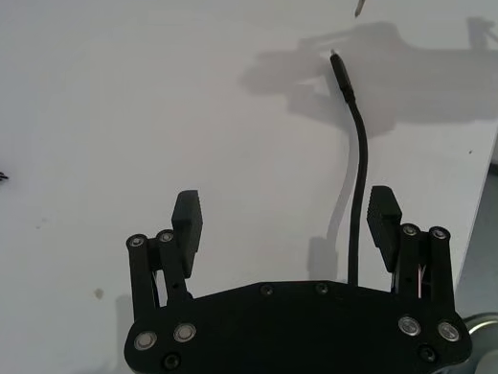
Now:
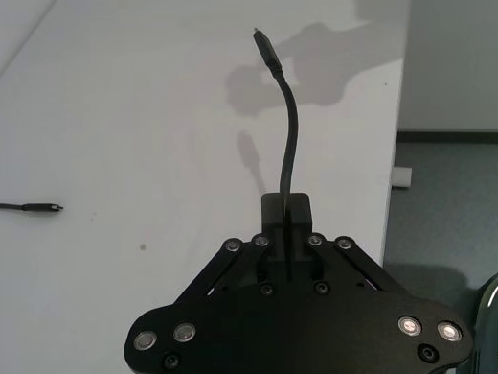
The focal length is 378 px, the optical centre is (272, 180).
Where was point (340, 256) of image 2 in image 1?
on the gripper
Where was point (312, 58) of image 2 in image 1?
[378, 70]
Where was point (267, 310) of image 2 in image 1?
on the gripper
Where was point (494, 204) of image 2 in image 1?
[491, 248]
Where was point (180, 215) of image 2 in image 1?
hidden
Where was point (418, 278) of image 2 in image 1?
hidden
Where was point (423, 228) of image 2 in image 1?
hidden
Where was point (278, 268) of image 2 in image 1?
moved
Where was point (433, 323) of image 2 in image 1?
on the gripper
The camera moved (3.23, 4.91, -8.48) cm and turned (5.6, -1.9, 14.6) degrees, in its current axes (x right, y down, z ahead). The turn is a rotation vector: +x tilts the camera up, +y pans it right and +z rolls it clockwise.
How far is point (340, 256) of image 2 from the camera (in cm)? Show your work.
In image 1: it moves with the camera, so can't triangulate
Estimated depth ≈ 14.2 cm
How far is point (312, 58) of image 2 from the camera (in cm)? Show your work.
In image 1: (378, 70)
Lens distortion: small
Without the rotation = (378, 70) rotated by (-5.6, 1.9, -14.6) degrees = (362, 84)
Shift in x = 362 - 312 = 50 px
Pixels from centre = 362 - 272 = 90 px
Depth = (focal length × move right - pixels from centre × move ahead) / shift = (378 × 3.23 - 90 × (-8.48)) / 50 = (1220.94 - (-763.2)) / 50 = 1984.14 / 50 = 39.7 cm
